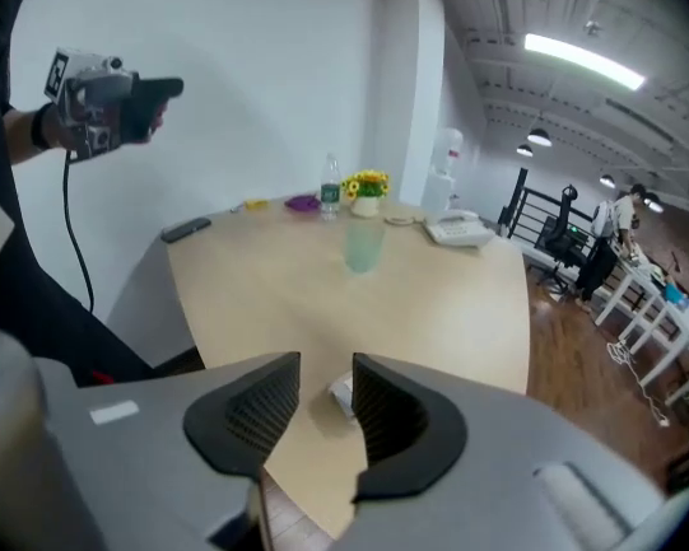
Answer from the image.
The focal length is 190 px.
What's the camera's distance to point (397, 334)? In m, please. About 0.290 meters.
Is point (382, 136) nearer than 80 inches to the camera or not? Yep.
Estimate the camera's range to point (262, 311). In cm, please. About 29.8 centimeters.
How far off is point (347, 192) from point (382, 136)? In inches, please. About 33.5 inches.
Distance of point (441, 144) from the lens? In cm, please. About 148.0 centimeters.
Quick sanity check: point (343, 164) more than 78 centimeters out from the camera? Yep.
